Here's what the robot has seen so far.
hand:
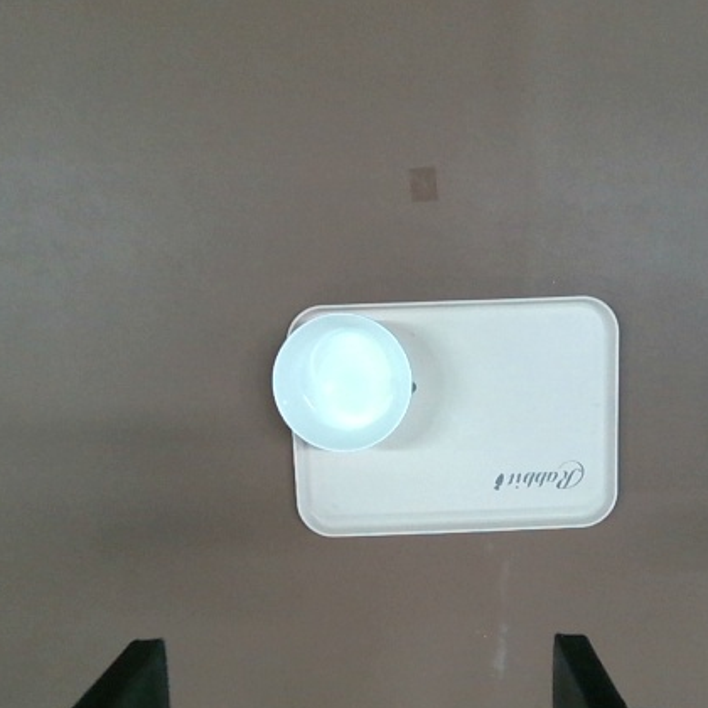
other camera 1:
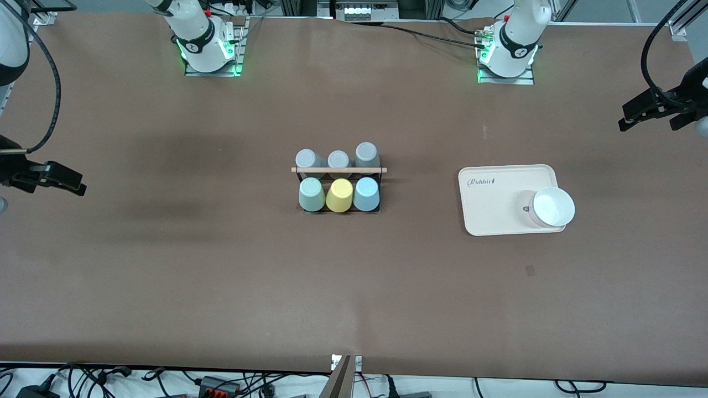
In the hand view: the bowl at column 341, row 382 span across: 120 millimeters
